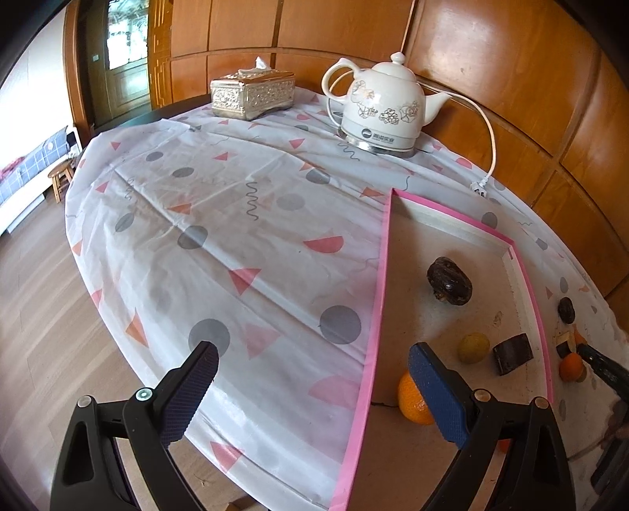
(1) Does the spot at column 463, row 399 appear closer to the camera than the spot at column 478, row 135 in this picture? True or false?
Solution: true
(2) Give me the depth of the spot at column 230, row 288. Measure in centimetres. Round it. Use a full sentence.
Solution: Seen from the camera, the spot at column 230, row 288 lies at a depth of 18 cm.
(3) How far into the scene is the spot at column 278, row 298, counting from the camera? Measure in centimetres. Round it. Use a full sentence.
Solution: The range from the camera to the spot at column 278, row 298 is 18 cm.
